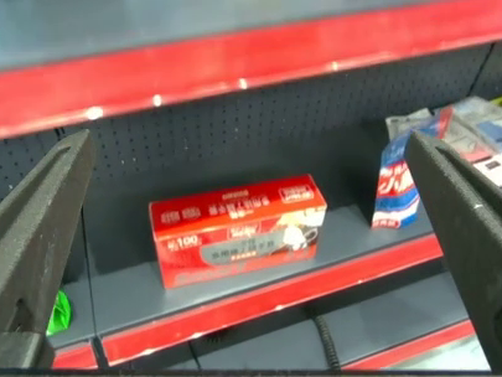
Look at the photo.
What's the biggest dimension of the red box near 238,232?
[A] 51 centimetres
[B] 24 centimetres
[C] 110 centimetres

B

